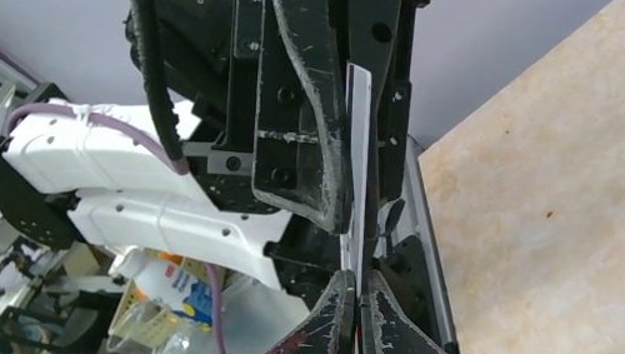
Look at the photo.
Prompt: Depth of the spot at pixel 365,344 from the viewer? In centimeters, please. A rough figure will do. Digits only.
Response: 9

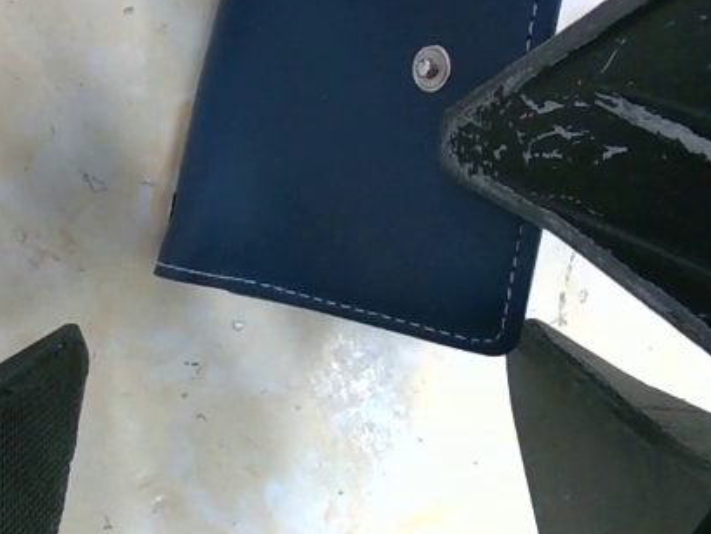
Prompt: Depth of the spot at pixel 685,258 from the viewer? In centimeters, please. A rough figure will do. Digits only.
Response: 11

